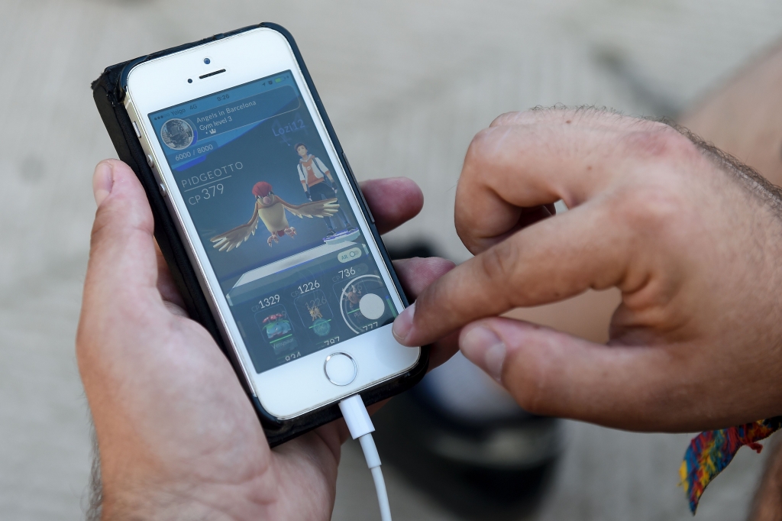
**Question:** What's the real length of the white iphone, longest dimension?
A. 12 cm
B. 17 cm
C. 25 cm
**Answer:** A. 12 cm

**Question:** Let me check the distance from the black leather phone case located at (179, 254) to the white iphone located at (269, 218).
A. 3 cm
B. 12 cm
C. 6 cm
**Answer:** A. 3 cm

**Question:** In the real world, how long is the black leather phone case?
A. 13 cm
B. 1 cm
C. 6 cm
D. 3 cm
**Answer:** A. 13 cm

**Question:** Width across the black leather phone case, please.
A. 3 cm
B. 6 cm
**Answer:** B. 6 cm

**Question:** Can you estimate how wide the white iphone actually is?
A. 6 cm
B. 4 cm
C. 2 cm
**Answer:** A. 6 cm

